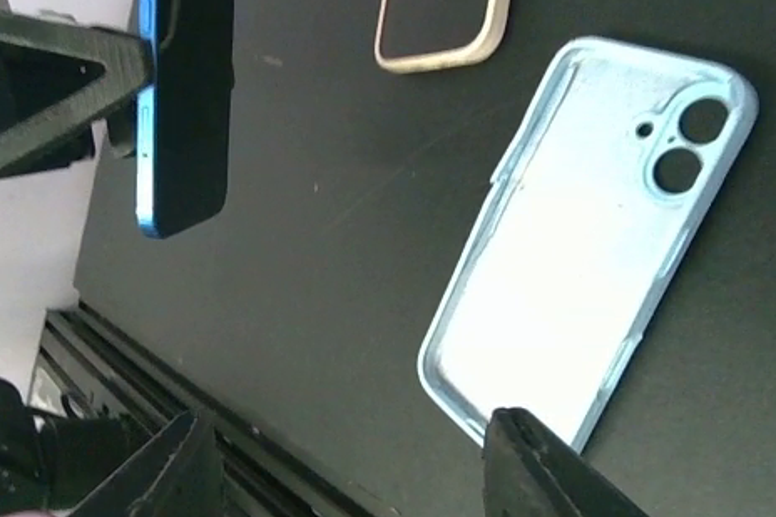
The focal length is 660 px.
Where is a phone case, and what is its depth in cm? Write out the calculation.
Location: (577, 243)
Edge pixels: (473, 436), (672, 55)
Size in the image = √((672 - 473)² + (436 - 55)²) = 430 px
Real size ≈ 15.4 cm
Distance = focal length × real size / size in the image = 660 × 15.4 / 430 = 23.6 cm
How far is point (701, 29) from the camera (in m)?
0.215
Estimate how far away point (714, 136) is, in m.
0.206
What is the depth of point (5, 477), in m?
0.392
